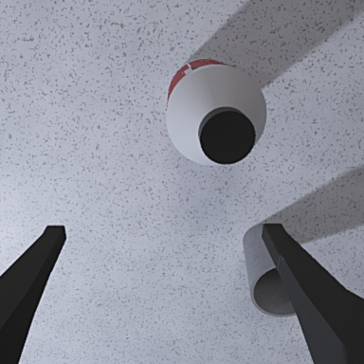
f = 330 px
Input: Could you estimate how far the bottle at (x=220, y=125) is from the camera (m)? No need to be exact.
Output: 0.18 metres
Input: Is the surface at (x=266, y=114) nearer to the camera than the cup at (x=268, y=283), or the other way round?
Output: the surface at (x=266, y=114)
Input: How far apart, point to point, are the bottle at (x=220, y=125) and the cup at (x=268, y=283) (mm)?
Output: 250 millimetres
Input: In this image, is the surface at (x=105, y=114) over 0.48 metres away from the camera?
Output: nope
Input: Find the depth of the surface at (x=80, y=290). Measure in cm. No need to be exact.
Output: 43 centimetres
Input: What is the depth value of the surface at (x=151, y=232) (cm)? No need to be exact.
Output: 40 centimetres
